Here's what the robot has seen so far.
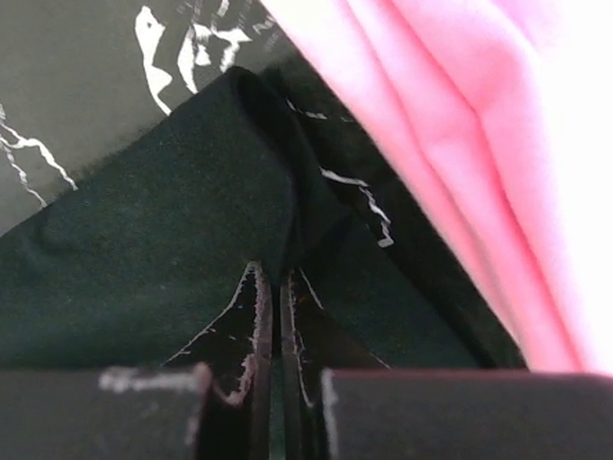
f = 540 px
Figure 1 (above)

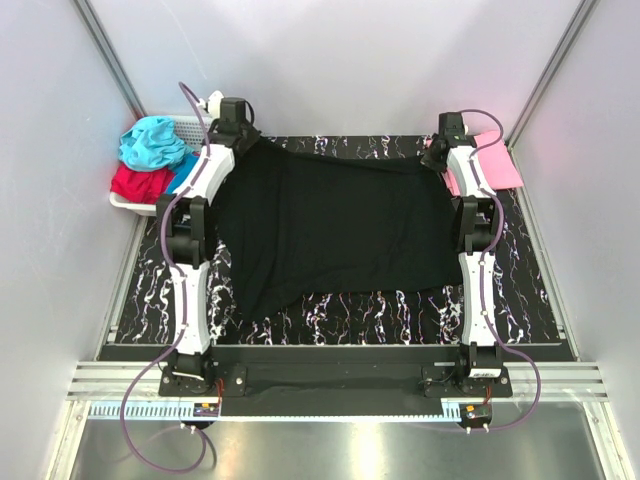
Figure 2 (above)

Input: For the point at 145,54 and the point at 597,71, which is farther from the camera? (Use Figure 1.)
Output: Comparing the point at 145,54 with the point at 597,71, the object at greater depth is the point at 145,54.
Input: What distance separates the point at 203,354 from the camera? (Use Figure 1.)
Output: From where the picture was taken, the point at 203,354 is about 8.8 centimetres away.
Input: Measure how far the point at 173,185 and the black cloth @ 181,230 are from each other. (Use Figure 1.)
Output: Going straight from the point at 173,185 to the black cloth @ 181,230 covers 1.3 centimetres.
